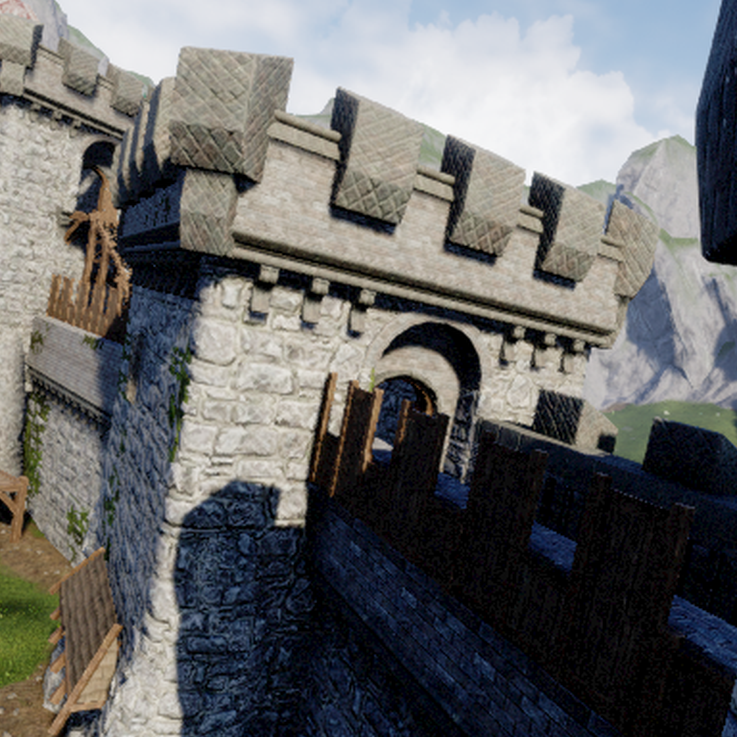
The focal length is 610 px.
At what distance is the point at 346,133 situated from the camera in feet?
36.5

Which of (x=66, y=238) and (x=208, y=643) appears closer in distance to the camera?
(x=208, y=643)

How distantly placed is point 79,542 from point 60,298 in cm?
1346

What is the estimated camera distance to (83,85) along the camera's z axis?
31.9 metres

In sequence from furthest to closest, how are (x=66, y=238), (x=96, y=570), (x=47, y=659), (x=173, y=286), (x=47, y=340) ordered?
(x=66, y=238) > (x=47, y=340) > (x=47, y=659) > (x=96, y=570) > (x=173, y=286)

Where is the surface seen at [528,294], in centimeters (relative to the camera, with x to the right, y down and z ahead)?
(369, -166, 1377)

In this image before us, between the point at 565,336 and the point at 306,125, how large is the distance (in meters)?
7.73

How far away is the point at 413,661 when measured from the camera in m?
8.87

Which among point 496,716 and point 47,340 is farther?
point 47,340

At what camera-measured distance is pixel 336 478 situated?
37.3 ft

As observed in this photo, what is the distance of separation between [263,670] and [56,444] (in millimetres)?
21877

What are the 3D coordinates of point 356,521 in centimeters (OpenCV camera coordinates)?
(-18, 276, 1099)

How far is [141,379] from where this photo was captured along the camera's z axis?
16039 millimetres

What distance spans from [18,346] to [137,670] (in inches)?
986

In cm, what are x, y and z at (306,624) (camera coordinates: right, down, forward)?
(-127, 546, 1300)

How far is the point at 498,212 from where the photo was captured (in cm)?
1243

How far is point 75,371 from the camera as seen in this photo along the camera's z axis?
28.0 meters

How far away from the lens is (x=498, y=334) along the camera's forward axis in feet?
46.5

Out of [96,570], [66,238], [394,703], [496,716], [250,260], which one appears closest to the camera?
[496,716]

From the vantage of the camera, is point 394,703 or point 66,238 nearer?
point 394,703

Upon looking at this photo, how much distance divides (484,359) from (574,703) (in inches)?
339

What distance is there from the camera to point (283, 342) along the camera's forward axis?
11881 millimetres

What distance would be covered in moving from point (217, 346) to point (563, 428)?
278 inches
